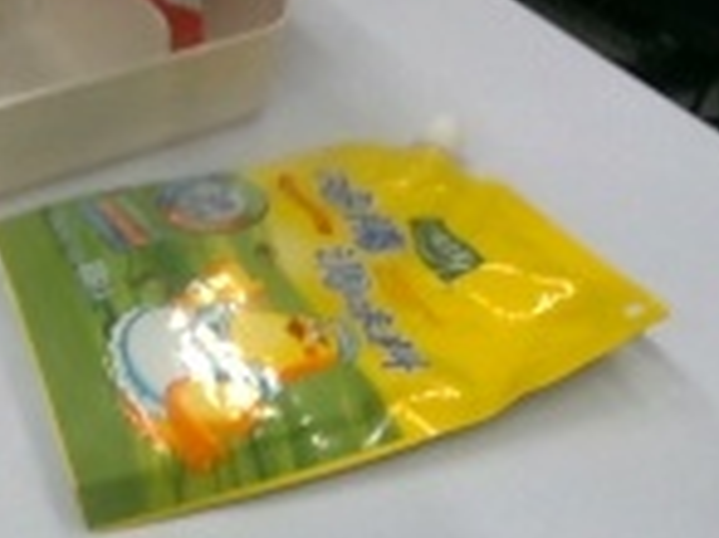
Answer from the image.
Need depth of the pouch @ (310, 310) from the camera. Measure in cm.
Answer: Estimated at 35.3 centimeters.
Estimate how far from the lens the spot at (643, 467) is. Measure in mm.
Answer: Estimated at 354 millimeters.
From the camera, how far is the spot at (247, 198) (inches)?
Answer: Close to 15.2 inches.
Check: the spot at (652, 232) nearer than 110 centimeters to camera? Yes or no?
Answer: yes
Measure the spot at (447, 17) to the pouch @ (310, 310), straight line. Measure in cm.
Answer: 25.8 centimeters
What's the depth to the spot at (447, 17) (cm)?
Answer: 55.7 centimeters or so.
